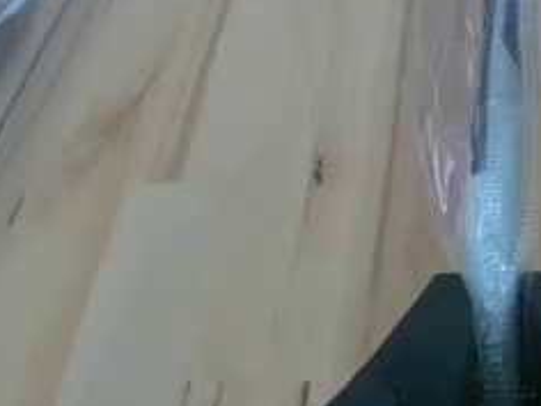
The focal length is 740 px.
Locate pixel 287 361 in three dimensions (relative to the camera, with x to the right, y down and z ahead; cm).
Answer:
(0.6, 4.5, 21.8)

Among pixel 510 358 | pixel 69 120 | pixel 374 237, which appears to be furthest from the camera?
pixel 69 120

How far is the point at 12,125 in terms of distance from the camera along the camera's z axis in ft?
1.073

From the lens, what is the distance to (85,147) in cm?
30.3

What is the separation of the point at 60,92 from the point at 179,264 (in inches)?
4.47

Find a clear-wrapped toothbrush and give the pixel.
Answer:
[494,102]

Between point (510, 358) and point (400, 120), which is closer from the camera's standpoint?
point (510, 358)

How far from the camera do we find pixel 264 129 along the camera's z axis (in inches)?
10.66

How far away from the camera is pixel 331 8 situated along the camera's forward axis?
0.292 m

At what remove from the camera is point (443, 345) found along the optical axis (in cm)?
7.7

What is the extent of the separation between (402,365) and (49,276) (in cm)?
21.9

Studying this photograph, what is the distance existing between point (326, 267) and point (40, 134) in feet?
0.480

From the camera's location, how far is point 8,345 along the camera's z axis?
0.266 metres

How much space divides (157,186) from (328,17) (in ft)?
0.299

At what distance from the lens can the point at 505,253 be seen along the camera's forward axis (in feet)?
0.329

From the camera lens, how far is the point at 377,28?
276mm

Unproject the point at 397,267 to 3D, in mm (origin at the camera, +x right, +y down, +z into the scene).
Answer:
(38, 19, 219)

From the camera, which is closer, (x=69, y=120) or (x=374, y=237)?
(x=374, y=237)
